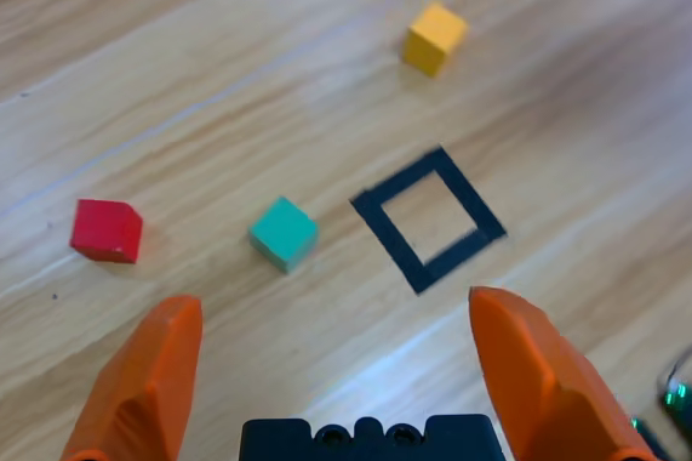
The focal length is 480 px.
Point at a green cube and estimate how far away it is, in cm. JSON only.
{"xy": [282, 234], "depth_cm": 37.2}
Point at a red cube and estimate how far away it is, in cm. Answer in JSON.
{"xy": [107, 228], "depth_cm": 36.8}
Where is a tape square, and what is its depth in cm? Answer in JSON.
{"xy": [429, 218], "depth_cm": 42.2}
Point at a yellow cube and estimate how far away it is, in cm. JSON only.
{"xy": [434, 38], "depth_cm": 42.1}
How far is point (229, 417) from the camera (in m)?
0.378
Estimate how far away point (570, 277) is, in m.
0.413
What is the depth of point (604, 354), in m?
0.398
